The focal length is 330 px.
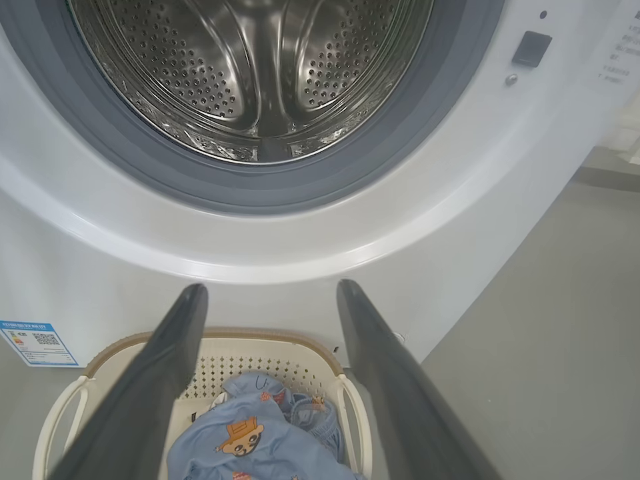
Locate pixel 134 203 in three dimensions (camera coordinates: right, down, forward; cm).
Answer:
(-16.3, -3.2, 27.4)

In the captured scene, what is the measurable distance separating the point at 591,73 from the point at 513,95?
0.049 meters

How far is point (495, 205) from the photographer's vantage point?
1.035 ft

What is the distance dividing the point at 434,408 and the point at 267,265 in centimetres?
29.1

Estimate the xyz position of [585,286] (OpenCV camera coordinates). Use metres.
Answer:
(0.610, 0.107, 0.818)

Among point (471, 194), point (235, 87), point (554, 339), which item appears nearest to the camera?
point (471, 194)

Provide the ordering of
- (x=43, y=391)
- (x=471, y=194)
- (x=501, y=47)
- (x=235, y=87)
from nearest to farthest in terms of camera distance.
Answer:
1. (x=501, y=47)
2. (x=471, y=194)
3. (x=43, y=391)
4. (x=235, y=87)

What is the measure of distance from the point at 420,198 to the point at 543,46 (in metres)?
0.141

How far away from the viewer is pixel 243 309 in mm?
369

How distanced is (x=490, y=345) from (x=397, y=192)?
0.453 metres

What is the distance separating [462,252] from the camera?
35.5cm

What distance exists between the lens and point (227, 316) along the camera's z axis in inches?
14.71

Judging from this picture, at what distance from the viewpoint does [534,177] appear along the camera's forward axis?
0.300 metres

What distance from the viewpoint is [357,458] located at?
33.3 cm

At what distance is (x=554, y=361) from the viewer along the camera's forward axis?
0.627m

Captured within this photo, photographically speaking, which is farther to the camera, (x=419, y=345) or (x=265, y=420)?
(x=419, y=345)

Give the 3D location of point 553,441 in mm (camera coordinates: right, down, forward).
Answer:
(342, 295, 513)

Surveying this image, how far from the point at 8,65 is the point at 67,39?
0.042 meters

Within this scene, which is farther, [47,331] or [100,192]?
[47,331]

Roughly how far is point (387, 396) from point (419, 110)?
0.239 meters

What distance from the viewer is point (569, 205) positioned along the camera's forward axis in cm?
114.3

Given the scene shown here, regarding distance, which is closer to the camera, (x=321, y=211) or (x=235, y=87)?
(x=321, y=211)

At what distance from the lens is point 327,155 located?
302 millimetres
